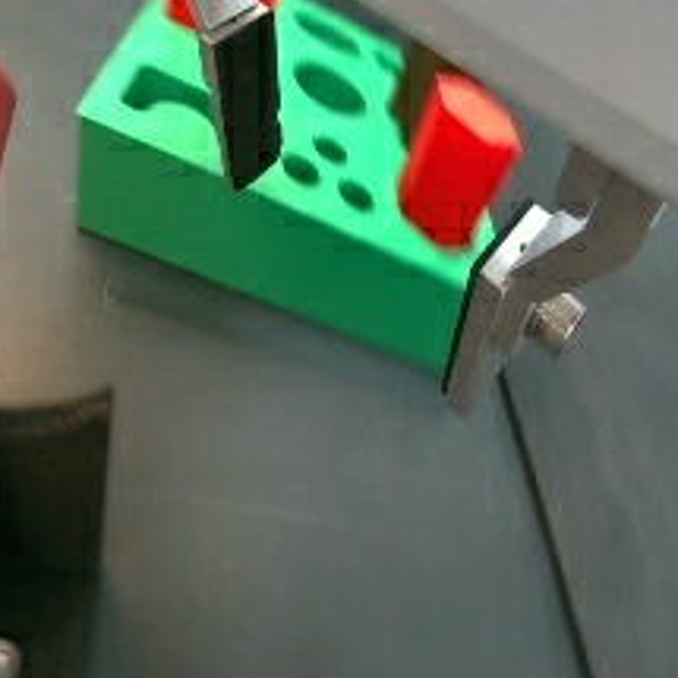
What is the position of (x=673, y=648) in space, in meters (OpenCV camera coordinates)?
(0.141, 0.098, 0.207)

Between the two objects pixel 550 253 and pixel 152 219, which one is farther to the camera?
pixel 152 219

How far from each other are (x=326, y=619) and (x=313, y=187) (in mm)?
163

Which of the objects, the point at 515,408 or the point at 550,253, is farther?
the point at 515,408

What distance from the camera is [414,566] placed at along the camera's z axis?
0.721ft

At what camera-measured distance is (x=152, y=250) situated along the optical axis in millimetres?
254

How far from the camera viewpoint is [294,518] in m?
0.209

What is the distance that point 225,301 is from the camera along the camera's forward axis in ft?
0.857

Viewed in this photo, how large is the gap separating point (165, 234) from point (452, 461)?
0.174 metres

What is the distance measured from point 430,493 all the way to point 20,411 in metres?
0.182

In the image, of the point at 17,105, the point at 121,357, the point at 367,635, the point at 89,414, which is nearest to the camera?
the point at 89,414

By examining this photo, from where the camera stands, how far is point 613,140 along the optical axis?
0.068 m

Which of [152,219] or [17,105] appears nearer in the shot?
[152,219]

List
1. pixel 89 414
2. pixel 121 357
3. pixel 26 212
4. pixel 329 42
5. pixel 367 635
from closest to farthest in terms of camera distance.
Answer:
pixel 89 414 → pixel 367 635 → pixel 121 357 → pixel 26 212 → pixel 329 42

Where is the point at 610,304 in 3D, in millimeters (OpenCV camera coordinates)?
(162, -15, 298)

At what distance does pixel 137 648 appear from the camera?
16.1 centimetres

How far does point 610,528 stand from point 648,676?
0.050m

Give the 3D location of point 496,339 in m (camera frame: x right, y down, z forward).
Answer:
(0.036, 0.000, 0.112)

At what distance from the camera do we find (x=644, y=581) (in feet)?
0.732

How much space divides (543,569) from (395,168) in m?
0.188

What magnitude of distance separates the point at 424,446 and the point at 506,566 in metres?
0.059

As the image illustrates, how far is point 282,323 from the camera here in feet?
0.884

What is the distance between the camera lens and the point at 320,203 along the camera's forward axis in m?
0.252
